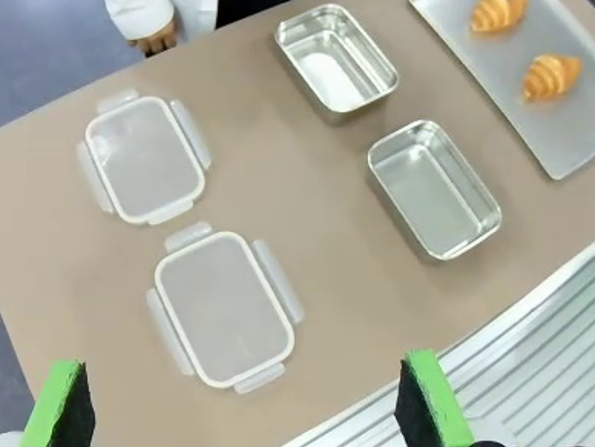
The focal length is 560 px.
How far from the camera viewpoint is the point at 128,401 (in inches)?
25.50

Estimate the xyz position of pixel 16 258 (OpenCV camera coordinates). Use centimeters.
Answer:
(-38.6, 5.0, 69.7)

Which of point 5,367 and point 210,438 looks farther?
point 5,367

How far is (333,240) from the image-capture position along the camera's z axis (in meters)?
0.748

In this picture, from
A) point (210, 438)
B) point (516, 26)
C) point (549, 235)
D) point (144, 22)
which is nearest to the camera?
point (210, 438)

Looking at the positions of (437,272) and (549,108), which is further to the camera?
(549,108)

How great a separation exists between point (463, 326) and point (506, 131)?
325 millimetres

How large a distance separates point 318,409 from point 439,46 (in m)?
0.610

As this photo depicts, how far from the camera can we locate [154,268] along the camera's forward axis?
2.336ft

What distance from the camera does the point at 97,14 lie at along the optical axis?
1950 millimetres

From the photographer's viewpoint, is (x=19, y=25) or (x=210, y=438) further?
(x=19, y=25)

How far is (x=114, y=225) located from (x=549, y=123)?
70.2 centimetres

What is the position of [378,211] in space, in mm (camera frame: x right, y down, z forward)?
(112, -17, 770)

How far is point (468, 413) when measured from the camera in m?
0.809

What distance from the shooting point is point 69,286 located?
2.272 ft

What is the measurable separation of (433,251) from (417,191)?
0.091 meters

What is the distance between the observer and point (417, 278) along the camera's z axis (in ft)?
2.426

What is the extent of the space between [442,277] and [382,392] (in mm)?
198

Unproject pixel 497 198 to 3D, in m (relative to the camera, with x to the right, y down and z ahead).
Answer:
(0.299, -0.036, 0.794)

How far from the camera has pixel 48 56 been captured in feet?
6.131

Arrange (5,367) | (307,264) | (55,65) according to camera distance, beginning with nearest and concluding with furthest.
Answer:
(307,264) < (5,367) < (55,65)

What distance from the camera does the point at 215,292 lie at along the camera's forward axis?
70.8cm

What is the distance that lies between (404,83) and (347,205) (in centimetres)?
23.5
